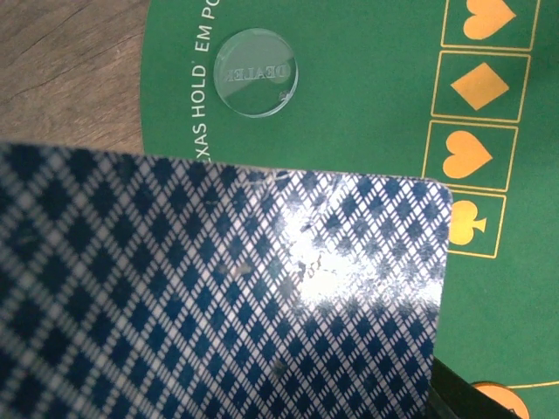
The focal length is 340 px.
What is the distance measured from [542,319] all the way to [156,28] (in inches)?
13.71

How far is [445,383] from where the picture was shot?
61mm

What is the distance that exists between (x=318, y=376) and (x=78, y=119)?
0.30 m

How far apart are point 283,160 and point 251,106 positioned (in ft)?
0.15

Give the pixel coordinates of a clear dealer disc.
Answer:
(256, 72)

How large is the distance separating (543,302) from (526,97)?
137 millimetres

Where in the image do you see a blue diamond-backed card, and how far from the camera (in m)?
(227, 296), 0.049 m

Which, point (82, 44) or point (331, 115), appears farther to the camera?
point (82, 44)

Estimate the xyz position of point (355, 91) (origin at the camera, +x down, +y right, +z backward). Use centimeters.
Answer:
(-8.5, 5.1, -23.8)

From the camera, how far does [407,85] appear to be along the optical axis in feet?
0.76

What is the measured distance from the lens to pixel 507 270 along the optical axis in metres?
0.23

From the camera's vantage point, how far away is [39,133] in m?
0.29

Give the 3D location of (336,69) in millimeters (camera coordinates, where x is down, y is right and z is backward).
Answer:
(-101, 38, -239)

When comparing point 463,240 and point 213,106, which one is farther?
point 213,106

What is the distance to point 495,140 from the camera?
0.23 m

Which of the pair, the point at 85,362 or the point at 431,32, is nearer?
the point at 85,362

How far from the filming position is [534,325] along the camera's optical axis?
9.09 inches

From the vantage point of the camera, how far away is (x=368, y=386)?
54 millimetres

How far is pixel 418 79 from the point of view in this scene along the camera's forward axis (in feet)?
0.76
